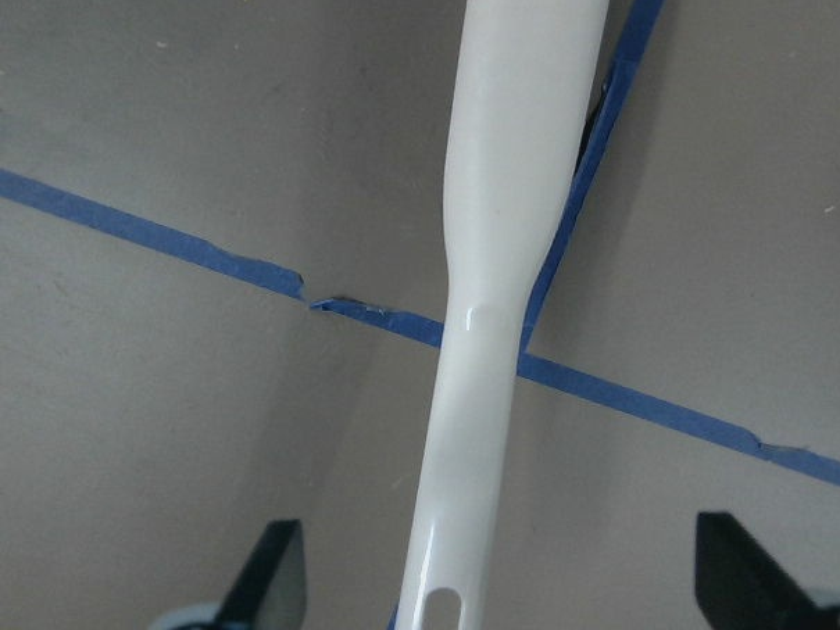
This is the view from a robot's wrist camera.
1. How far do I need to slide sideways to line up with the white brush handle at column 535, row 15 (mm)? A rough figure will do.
12 right
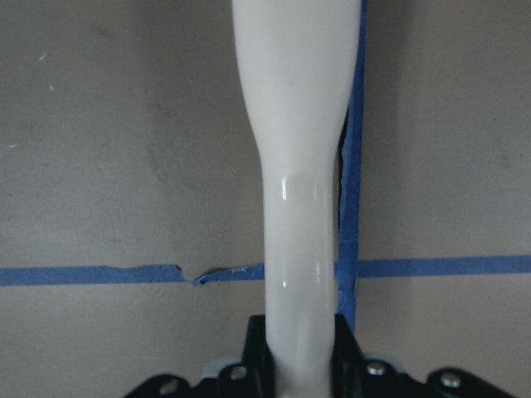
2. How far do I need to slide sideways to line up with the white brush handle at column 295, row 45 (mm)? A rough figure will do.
3 left
